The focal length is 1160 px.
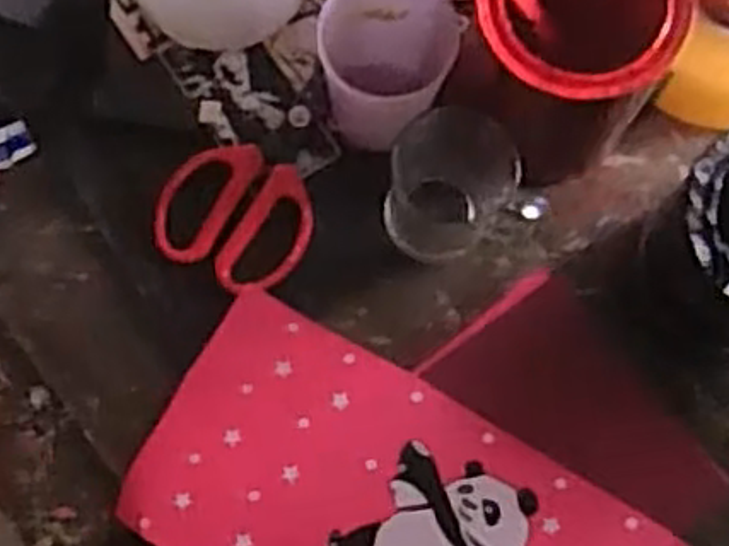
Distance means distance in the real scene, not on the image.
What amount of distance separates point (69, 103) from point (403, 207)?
0.733 feet

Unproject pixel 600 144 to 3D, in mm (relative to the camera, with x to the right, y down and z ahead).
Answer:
(145, -79, 735)

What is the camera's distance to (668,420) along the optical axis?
2.307 ft

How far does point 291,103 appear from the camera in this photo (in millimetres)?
734

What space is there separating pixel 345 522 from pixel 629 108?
305 mm

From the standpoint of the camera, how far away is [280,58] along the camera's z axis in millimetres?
759

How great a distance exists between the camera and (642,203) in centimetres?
74.1

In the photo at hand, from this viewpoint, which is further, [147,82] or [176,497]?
[147,82]

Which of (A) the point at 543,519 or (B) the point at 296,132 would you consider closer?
(A) the point at 543,519

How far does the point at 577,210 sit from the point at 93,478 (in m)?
0.339

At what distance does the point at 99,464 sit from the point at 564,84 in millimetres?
343

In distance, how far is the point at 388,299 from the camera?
0.722 m

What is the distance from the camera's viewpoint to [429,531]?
650 millimetres

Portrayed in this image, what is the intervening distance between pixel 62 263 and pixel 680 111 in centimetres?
39.1

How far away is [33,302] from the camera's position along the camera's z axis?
0.712 metres

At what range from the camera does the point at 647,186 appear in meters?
0.745

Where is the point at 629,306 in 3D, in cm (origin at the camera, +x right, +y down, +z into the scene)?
(16.2, 2.1, 72.3)

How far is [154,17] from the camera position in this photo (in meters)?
0.725

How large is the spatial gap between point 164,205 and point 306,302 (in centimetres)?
10.6

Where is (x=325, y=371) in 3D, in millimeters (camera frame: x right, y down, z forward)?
(-23, 58, 683)
